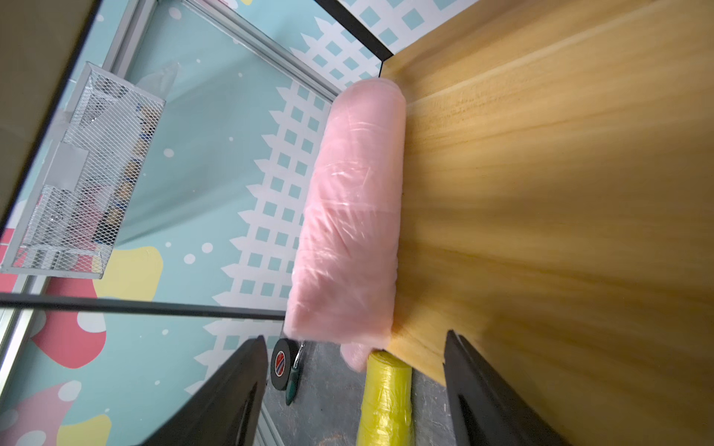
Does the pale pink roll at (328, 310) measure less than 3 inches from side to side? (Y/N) Y
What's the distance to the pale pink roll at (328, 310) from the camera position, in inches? 4.8 inches
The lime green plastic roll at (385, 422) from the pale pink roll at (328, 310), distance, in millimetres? 234 millimetres
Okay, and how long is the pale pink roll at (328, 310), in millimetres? 147 millimetres
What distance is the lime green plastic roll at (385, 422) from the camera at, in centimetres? 27.5 centimetres
